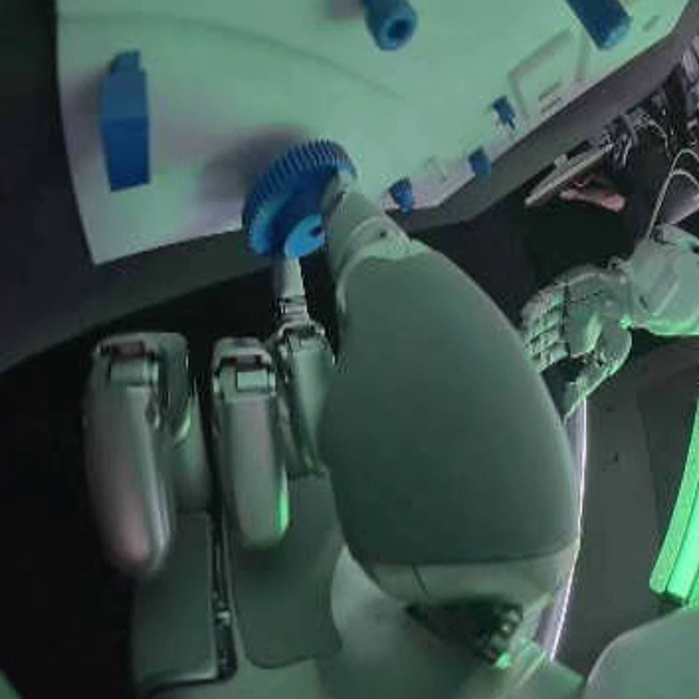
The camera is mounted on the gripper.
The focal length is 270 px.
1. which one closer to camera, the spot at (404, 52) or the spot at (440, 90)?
The spot at (404, 52).
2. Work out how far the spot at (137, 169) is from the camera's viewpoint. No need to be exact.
51 mm.
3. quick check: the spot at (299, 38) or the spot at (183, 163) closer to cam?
The spot at (299, 38).
